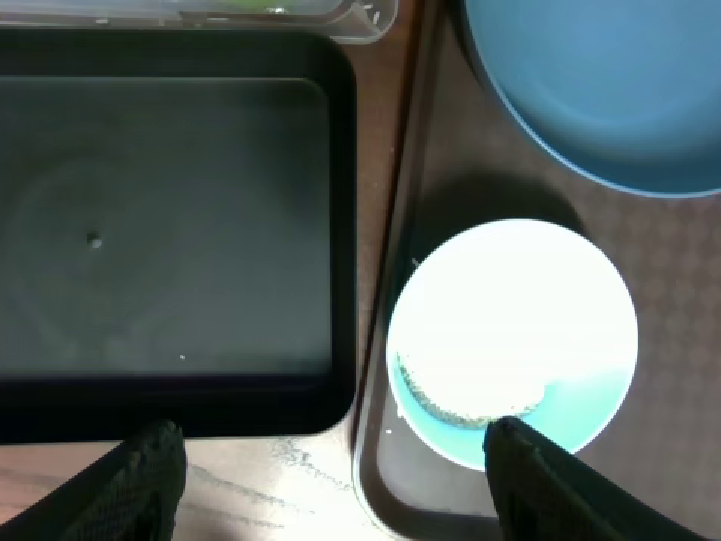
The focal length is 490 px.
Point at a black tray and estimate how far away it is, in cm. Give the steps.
Position in the image: (102, 175)
Edges: (101, 30), (101, 439)
Span in the image = 439 - 30 = 409 px
Actual span ~ 19.5 cm
Depth = focal length * actual span / span in the image = 490 * 19.5 / 409 = 23.4 cm
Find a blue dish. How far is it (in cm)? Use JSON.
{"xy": [652, 87], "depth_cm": 26.5}
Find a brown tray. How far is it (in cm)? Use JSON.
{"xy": [709, 254], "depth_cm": 27.8}
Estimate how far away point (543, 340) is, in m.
0.263
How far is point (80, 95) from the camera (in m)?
0.249
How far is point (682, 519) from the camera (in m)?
0.293
